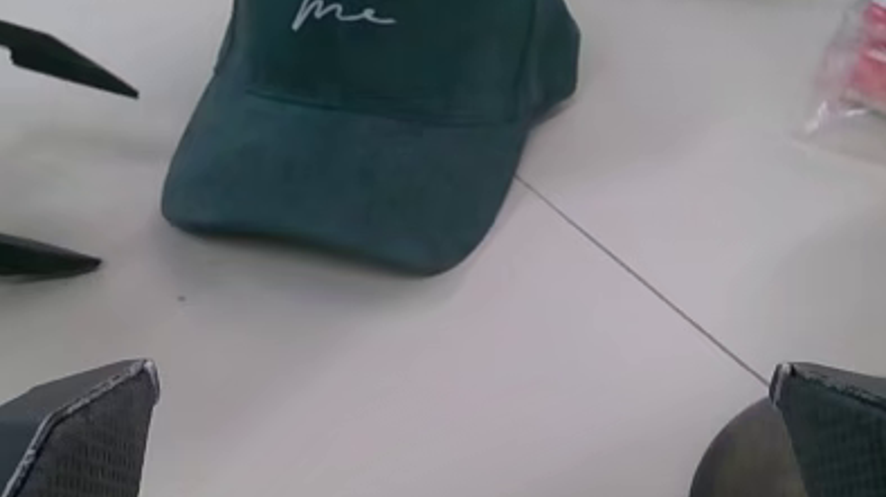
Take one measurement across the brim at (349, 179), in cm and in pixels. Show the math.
Real size ~ 15.1 cm
Edge pixels: (175, 154), (500, 202)
Size in pixels = sqrt((500 - 175)**2 + (202 - 154)**2) = 329 px
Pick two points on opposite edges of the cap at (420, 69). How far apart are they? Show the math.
Real size ~ 16.7 cm
Edge pixels: (234, 10), (549, 110)
Size in pixels = sqrt((549 - 234)**2 + (110 - 10)**2) = 330 px
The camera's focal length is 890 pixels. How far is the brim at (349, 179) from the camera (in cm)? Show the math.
Depth = focal length * real size / size in pixels = 890 * 15.1 / 329 = 40.8 cm
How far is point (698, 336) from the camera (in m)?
0.365
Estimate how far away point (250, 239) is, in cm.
40.6
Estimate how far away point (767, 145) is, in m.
0.466
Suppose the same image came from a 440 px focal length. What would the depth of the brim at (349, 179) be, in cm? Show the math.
Depth = focal length * real size / size in pixels = 440 * 15.1 / 329 = 20.2 cm
